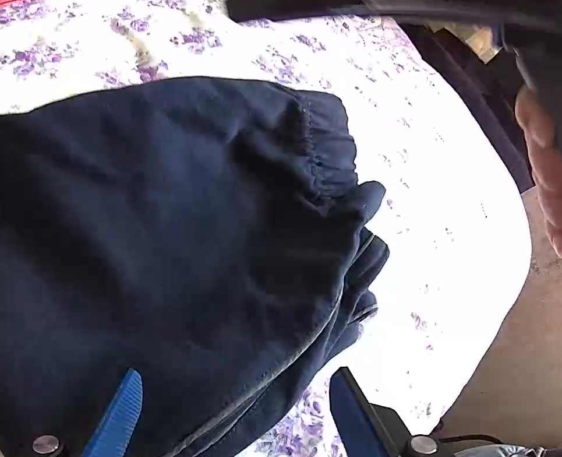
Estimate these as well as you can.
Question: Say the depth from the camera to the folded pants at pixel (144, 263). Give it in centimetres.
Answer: approx. 17 centimetres

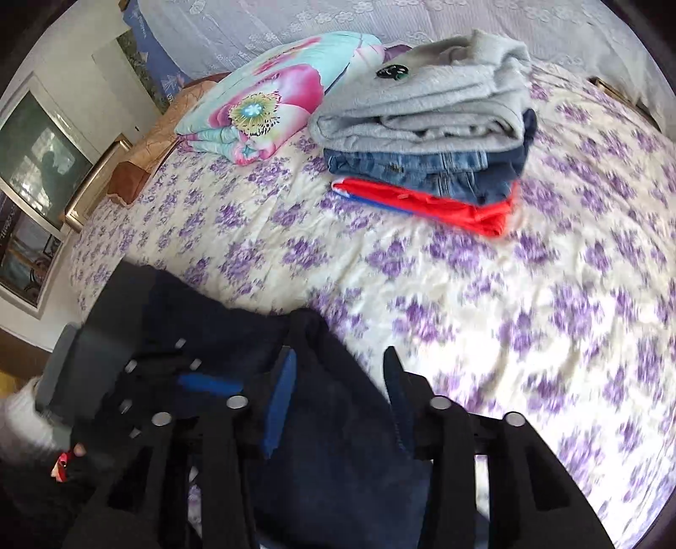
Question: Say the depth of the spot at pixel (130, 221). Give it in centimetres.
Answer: approx. 53 centimetres

